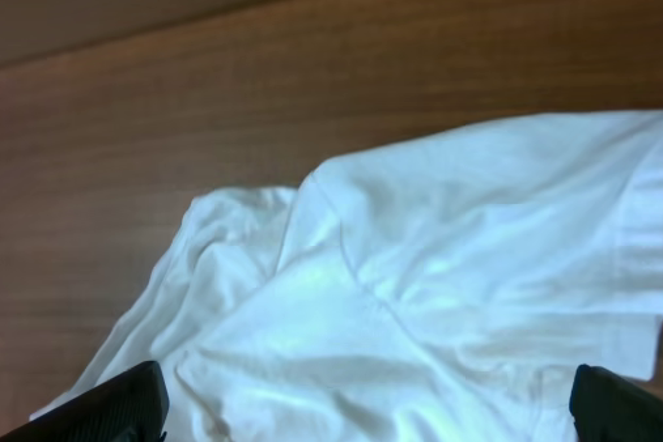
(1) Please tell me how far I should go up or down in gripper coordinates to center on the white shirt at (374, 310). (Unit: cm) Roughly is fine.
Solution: Move the gripper 7 centimetres down.
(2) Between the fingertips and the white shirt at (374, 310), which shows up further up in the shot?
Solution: In the shot, the white shirt at (374, 310) appears further up.
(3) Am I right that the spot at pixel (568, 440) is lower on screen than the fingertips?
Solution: Yes.
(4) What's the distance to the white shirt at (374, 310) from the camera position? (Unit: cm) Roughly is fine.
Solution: I'd estimate 24 centimetres.
